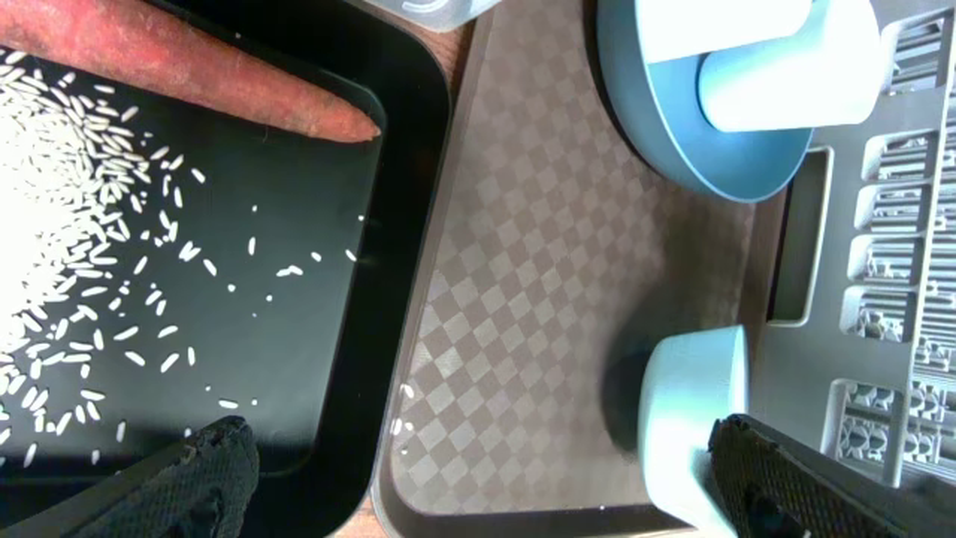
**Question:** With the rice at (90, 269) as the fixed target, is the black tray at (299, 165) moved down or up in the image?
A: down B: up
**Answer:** A

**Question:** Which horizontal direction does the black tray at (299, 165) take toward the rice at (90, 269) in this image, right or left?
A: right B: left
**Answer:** B

